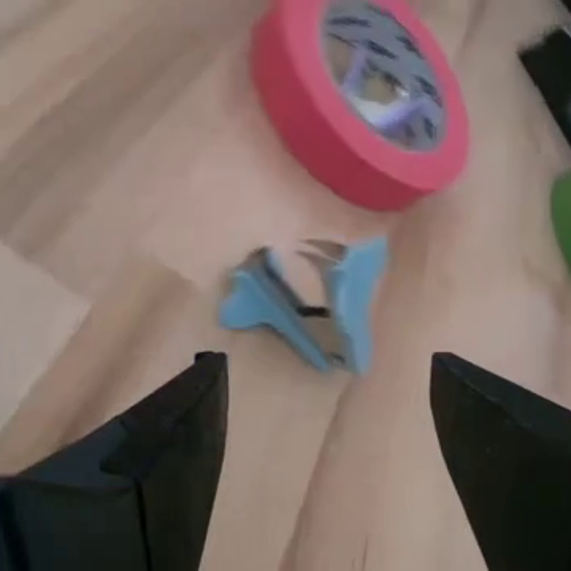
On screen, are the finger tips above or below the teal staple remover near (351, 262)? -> below
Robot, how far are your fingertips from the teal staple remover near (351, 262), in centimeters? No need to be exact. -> 5 centimeters
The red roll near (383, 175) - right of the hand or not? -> yes
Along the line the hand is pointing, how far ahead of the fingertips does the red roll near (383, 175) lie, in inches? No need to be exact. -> 5 inches
